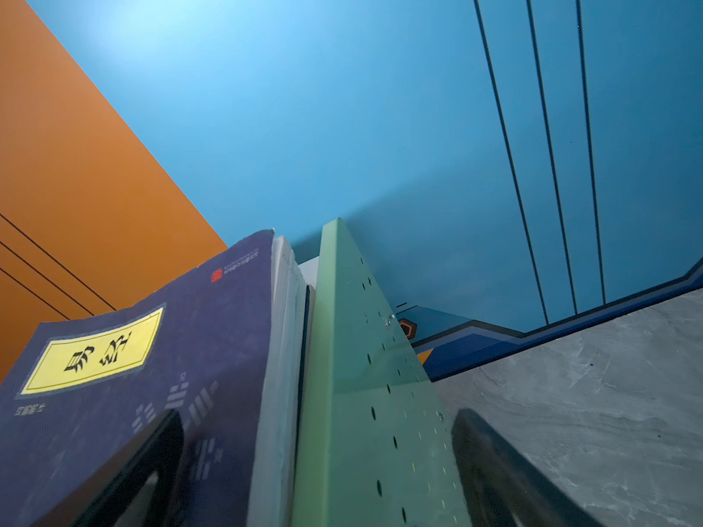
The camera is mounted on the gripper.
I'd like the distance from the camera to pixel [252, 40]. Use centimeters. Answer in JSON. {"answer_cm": 24.5}
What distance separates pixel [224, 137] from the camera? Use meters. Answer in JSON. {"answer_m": 0.284}
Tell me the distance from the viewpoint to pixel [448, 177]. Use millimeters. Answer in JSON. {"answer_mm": 333}
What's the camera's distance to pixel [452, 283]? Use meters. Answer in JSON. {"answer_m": 0.413}
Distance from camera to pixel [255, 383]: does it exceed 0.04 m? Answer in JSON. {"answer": true}
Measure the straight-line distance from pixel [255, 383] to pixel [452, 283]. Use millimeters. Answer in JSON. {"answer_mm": 354}
